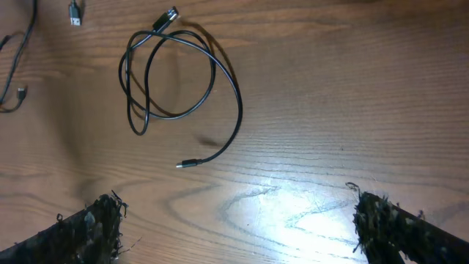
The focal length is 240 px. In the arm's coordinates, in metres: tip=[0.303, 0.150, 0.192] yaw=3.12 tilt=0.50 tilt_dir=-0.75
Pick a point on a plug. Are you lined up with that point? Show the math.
Plug: at (74, 17)
Where the gripper would land: (297, 144)
Error right in the image: about -0.352 m
Error up in the image: about 0.184 m
Image right, in the arm's axes = (cos(yaw), sin(yaw)) = (cos(3.12), sin(3.12)) = (-1.000, 0.022)
Image up, in the arm's axes = (-sin(yaw), cos(yaw)) = (-0.022, -1.000)
Move = error right * image right + error up * image up = -0.352 * (-1.000, 0.022) + 0.184 * (-0.022, -1.000) = (0.348, -0.192) m
Target = tip + move = (0.303, 0.150) + (0.348, -0.192) = (0.651, -0.042) m
Length of the move = sqrt(0.348^2 + (-0.192)^2) = 0.397 m
Lined up (within 0.02 m)? 0.397 >= 0.02, so no
